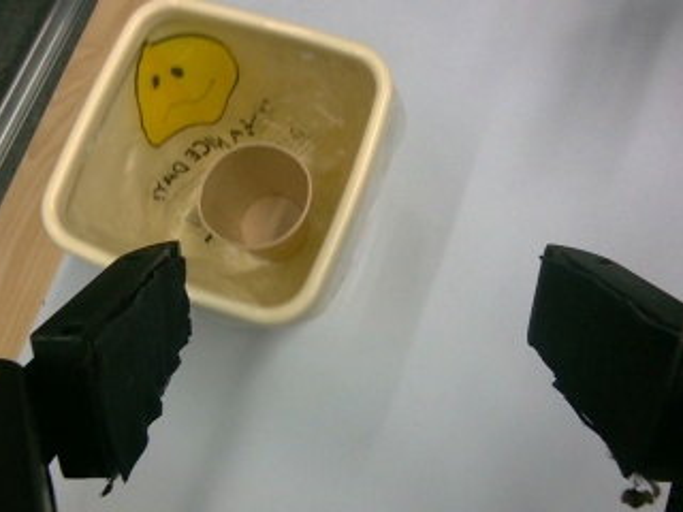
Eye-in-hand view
camera-to-spot at pixel (491, 414) minus camera-to-spot at pixel (103, 464)? [centimetres] Answer in JSON.
Answer: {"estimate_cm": 28.0}
Tell me the distance between the spot at pixel (363, 342) and the spot at pixel (376, 146). [centimetres] Answer in JSON.
Answer: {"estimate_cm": 17.5}
Could you check which is nearer to the camera, the spot at pixel (182, 218) or the spot at pixel (376, 146)? Answer in JSON.
Answer: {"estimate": "spot at pixel (376, 146)"}
